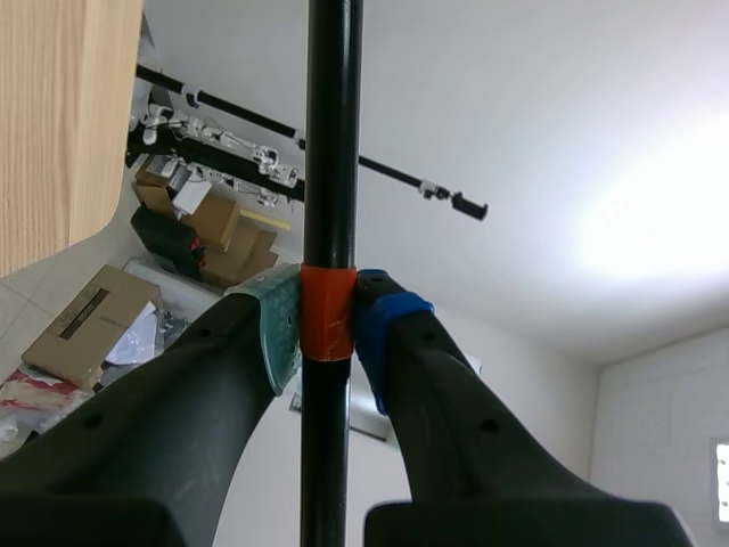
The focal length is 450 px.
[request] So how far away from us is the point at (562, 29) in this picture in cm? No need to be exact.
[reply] Somewhere near 108 cm.
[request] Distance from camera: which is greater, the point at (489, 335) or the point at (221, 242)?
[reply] The farther one is the point at (489, 335).
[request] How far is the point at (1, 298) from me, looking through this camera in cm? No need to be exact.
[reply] 140 cm.
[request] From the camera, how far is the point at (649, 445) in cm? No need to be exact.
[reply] 198 cm, roughly.
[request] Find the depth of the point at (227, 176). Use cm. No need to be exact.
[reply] 186 cm.
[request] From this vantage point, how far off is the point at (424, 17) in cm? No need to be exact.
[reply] 116 cm.
